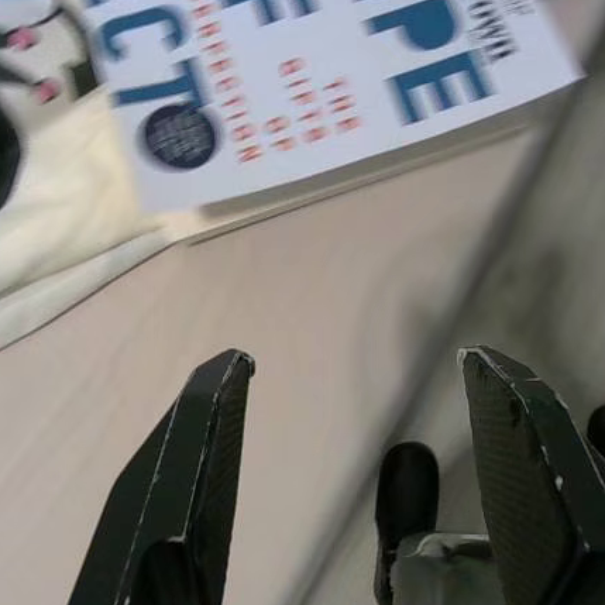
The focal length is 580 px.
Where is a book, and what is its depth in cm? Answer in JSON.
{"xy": [326, 75], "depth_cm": 26.3}
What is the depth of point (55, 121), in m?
0.291
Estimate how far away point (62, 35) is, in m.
0.283
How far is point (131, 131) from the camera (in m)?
0.264
